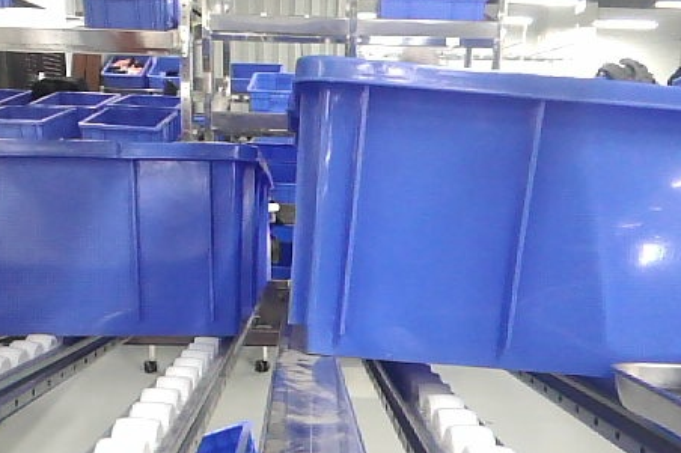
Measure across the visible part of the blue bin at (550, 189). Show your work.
Real size ≈ 17.4 cm
Endpoints: (535, 370), (560, 76)
Size in the image = √((560 - 535)² + (370 - 76)²) = 295 px
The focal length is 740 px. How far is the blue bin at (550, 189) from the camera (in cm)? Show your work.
Distance from the camera = focal length · real size / size in the image = 740 · 17.4 / 295 = 43.6 cm
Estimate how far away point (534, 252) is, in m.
0.449
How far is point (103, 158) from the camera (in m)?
0.650
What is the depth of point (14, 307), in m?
0.680
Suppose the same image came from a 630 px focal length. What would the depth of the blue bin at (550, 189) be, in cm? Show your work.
Distance from the camera = focal length · real size / size in the image = 630 · 17.4 / 295 = 37.2 cm
